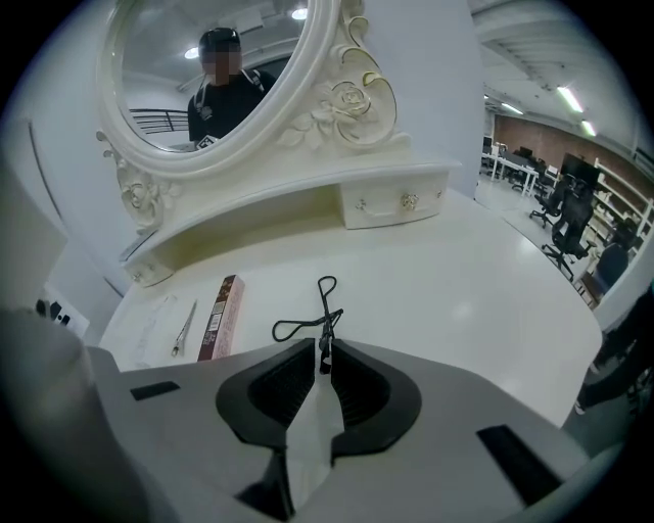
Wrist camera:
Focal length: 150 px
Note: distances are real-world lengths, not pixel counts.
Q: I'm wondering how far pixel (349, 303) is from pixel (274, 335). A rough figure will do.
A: 0.08 metres
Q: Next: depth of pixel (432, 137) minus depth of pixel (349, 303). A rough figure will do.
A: 0.09 metres
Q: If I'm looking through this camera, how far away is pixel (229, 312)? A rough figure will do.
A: 0.15 metres
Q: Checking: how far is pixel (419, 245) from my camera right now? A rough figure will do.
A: 0.18 metres
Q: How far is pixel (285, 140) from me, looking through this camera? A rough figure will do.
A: 0.23 metres
